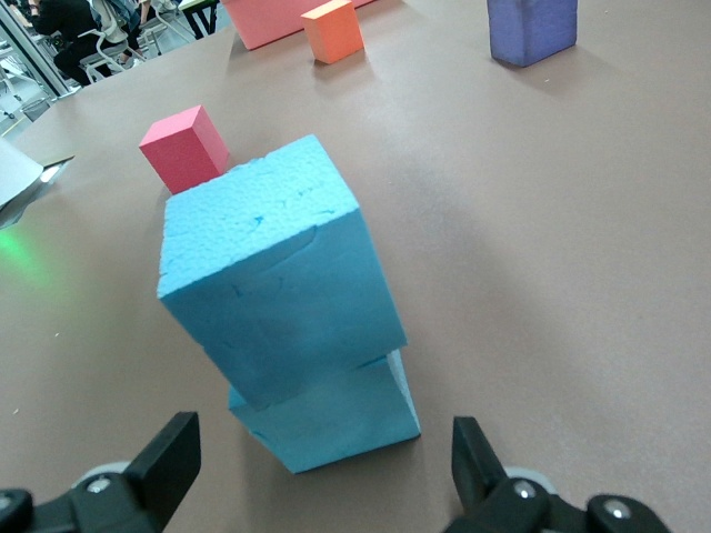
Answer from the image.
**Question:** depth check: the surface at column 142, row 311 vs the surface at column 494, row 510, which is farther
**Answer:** surface at column 142, row 311

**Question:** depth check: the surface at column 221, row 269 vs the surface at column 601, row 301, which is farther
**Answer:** surface at column 601, row 301

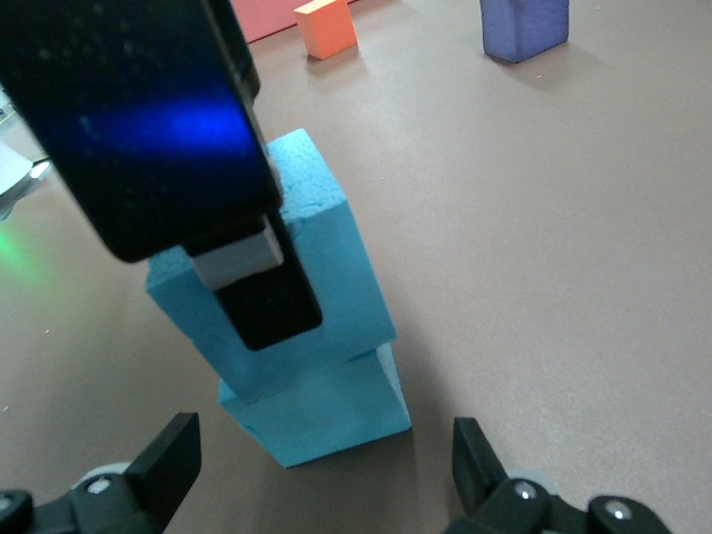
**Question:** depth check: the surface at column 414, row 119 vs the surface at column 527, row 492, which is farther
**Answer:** surface at column 414, row 119

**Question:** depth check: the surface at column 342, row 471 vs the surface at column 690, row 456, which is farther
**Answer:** surface at column 342, row 471

